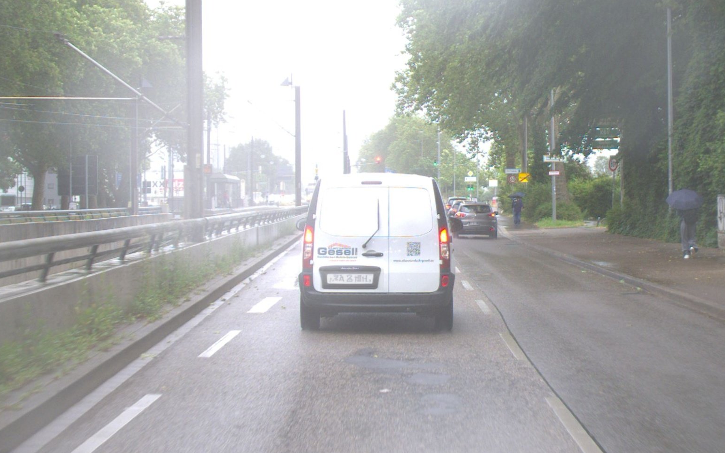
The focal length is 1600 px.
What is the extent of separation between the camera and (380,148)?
17138 mm

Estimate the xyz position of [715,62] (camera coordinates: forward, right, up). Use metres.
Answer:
(43.93, 9.70, 4.47)

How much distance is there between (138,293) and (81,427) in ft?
24.0

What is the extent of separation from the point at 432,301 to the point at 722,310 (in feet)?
21.0

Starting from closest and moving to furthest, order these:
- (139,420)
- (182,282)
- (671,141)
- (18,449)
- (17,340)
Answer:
(18,449), (139,420), (17,340), (182,282), (671,141)

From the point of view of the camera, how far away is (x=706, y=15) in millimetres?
43753

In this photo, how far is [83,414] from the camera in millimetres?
11294

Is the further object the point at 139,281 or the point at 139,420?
the point at 139,281

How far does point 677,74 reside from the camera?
164 ft

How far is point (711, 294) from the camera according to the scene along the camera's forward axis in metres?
24.1

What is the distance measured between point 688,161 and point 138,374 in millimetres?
36070

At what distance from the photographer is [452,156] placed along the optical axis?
17215 millimetres

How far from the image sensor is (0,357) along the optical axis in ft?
37.0

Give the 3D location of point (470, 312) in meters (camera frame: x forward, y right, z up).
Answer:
(20.75, 1.39, -1.11)

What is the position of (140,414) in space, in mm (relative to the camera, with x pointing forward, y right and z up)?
(11142, -1539, -1296)

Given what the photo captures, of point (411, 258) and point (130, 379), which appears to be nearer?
point (130, 379)

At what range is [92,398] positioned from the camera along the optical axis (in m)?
11.9

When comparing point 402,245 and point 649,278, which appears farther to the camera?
point 649,278

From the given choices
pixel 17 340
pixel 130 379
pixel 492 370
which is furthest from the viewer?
pixel 492 370

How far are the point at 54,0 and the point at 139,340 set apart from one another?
6206 cm

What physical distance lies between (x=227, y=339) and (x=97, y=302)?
237 cm

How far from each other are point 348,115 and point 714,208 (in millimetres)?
29685

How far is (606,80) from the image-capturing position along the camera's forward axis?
176 ft
